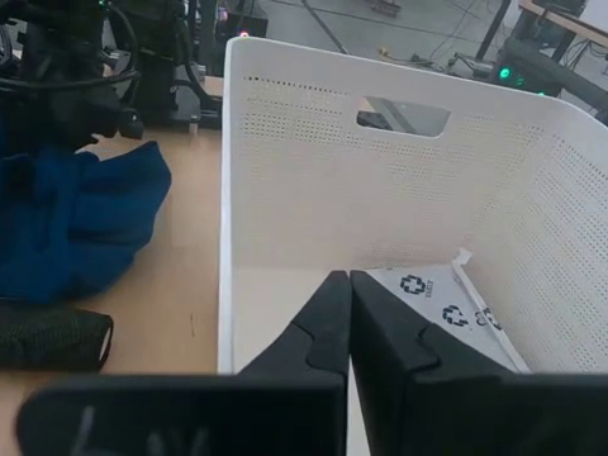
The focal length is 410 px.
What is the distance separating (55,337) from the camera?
0.938 feet

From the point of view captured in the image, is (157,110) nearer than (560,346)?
No

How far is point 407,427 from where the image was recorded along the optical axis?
0.208 ft

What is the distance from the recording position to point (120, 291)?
363mm

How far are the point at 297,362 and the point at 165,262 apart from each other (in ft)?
1.195

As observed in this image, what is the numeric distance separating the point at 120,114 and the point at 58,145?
0.057 m

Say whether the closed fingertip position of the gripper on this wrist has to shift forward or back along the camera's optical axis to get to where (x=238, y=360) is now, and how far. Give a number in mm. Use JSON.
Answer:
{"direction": "forward", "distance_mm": 215}

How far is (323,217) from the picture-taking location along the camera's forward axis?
37.9 centimetres

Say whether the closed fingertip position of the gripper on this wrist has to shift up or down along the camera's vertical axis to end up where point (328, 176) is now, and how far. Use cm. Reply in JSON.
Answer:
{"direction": "up", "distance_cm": 6.3}

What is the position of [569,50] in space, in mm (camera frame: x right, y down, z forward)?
(2022, -1355, 3057)

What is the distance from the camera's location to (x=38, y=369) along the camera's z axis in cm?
28.6

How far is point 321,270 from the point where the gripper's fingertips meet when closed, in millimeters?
309

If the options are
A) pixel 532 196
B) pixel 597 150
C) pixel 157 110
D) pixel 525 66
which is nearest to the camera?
pixel 597 150

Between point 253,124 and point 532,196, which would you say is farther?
point 532,196

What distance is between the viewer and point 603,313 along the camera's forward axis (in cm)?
29.0

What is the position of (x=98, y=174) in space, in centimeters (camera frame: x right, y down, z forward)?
(-18.3, -4.8, 36.6)

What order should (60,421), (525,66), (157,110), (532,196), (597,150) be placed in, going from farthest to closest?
(525,66) → (157,110) → (532,196) → (597,150) → (60,421)

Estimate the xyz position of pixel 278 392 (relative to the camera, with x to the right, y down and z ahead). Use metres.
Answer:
(-0.002, 0.014, 0.035)

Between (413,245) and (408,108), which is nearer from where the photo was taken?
(408,108)

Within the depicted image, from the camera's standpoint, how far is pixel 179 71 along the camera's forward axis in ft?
1.841

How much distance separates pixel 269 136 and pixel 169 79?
0.298 m

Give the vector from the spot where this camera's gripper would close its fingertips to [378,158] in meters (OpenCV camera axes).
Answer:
(0.052, -0.078, 0.243)

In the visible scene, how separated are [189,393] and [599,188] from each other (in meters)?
0.359

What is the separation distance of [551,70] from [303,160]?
345.9 centimetres

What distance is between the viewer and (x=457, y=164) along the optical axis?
0.367 meters

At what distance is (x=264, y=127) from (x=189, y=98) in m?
0.348

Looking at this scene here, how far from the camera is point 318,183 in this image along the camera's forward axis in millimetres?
357
